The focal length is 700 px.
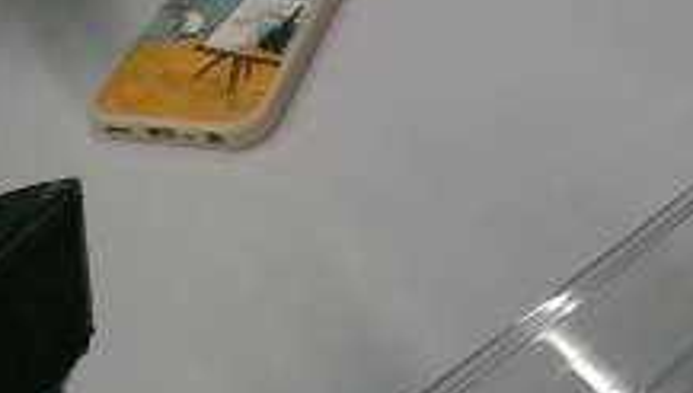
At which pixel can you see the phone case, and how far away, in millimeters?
[237,20], 288 millimeters

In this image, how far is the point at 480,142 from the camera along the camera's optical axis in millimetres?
233

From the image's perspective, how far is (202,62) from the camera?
274mm

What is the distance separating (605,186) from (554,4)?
3.60 inches

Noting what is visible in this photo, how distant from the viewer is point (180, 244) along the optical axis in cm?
23.4

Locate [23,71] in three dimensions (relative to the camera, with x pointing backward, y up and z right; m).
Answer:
(-0.319, 0.058, -0.149)

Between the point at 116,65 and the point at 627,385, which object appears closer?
the point at 627,385

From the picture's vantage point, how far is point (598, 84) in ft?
0.777

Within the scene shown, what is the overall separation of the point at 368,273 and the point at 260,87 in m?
0.088

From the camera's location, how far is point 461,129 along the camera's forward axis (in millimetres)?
239

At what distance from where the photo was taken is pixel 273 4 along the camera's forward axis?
0.290m

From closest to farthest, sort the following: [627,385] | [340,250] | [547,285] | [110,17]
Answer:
[627,385]
[547,285]
[340,250]
[110,17]

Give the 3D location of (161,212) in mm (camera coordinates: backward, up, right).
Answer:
(-246, -5, -65)

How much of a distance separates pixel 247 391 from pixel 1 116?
184mm

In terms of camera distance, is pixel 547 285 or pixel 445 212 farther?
pixel 445 212

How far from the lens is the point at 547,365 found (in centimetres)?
18.2

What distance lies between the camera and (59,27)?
0.336 metres

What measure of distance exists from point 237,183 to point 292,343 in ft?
0.220
